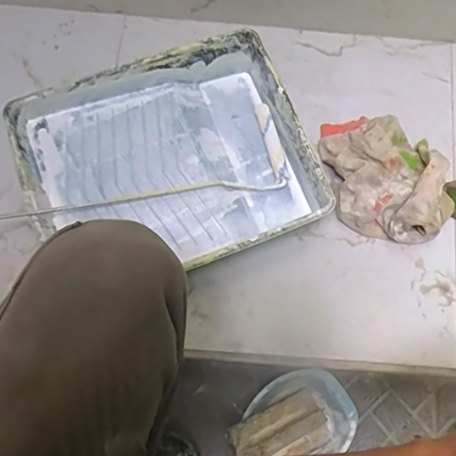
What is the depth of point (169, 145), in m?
0.594
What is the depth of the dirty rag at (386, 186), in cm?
64.0
